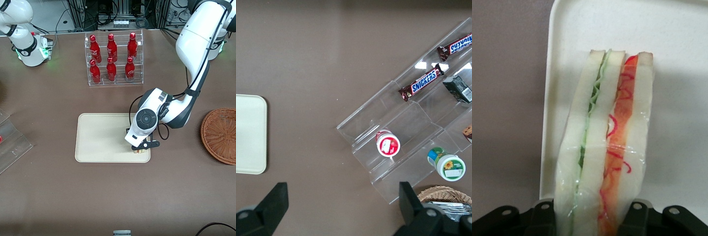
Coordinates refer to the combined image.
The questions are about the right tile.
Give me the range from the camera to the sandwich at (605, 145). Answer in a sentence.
Measured from the camera, the sandwich at (605, 145) is 11.6 cm away.
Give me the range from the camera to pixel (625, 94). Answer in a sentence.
Measured from the camera, pixel (625, 94) is 13.5 cm away.
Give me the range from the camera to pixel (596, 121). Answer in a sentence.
Measured from the camera, pixel (596, 121) is 12.5 cm away.
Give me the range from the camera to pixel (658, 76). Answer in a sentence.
Measured from the camera, pixel (658, 76) is 17.1 cm away.
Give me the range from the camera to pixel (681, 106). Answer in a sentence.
Measured from the camera, pixel (681, 106) is 17.6 cm away.
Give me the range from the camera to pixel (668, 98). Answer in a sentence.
Measured from the camera, pixel (668, 98) is 17.6 cm away.
